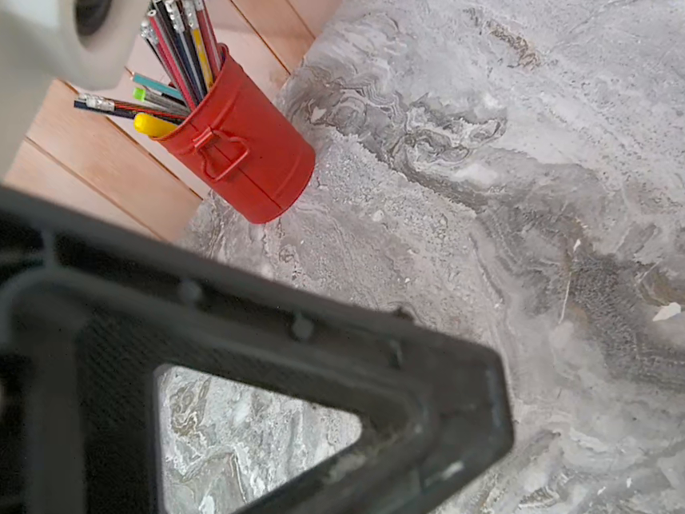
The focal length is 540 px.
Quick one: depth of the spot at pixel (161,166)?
Roughly 25.3 in.
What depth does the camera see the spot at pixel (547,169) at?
I'd estimate 13.5 in.
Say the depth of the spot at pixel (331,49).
Looks like 24.3 in.
